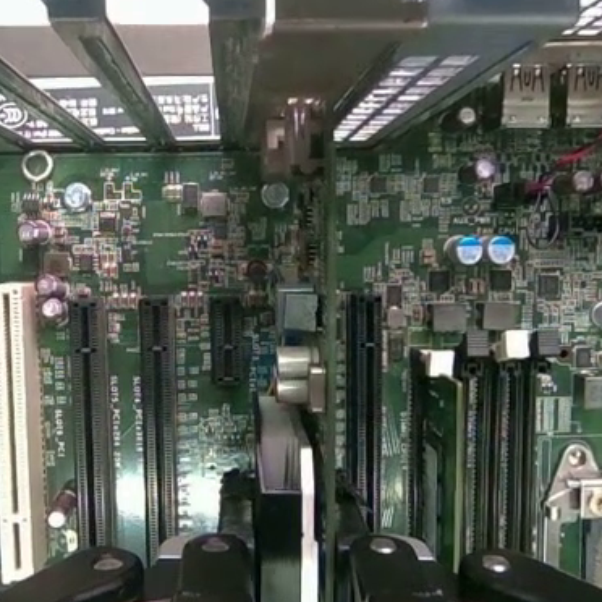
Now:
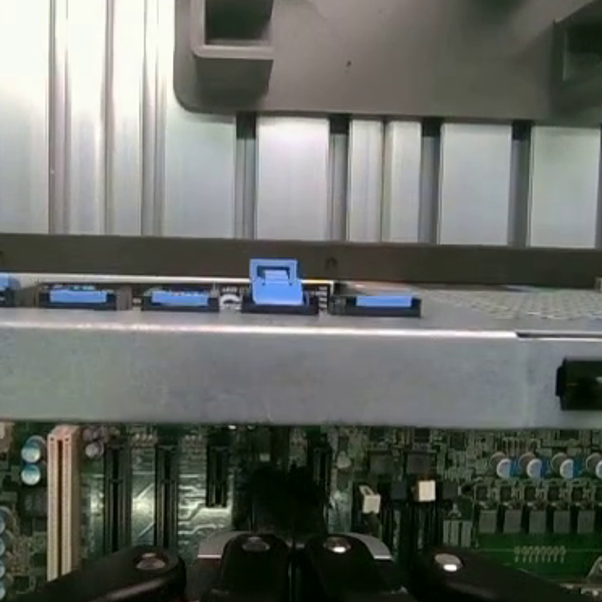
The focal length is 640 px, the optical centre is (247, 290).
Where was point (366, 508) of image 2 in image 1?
[433, 372]
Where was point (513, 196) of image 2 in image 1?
out of view
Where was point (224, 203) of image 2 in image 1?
out of view
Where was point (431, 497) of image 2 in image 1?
[522, 353]
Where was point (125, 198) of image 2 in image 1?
out of view
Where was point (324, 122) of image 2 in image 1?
out of view
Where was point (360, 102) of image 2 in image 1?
out of view
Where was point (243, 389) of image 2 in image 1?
moved
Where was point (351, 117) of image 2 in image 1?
out of view
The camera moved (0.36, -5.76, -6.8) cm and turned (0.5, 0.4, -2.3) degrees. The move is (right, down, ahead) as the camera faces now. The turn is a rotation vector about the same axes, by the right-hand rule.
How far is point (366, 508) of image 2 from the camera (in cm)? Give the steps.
Same point in image 1: (433, 372)
Lens distortion: small
Without the rotation = (433, 372) rotated by (-0.5, -0.4, 2.3) degrees = (425, 385)
Shift in y = 385 − 508 = -123 px
Pixels from centre = 385 − 290 = 95 px
Depth = (focal length × move down − pixels from centre × move ahead) ÷ shift = (640 × (-5.76) − 95 × (-6.8)) ÷ (-123) = (-3686.4 − (-646)) ÷ (-123) = -3040.4 ÷ (-123) = 24.7 cm
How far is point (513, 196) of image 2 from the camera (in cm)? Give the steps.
Same point in image 1: out of view, so can't triangulate
Depth by eye ≈ 27.5 cm
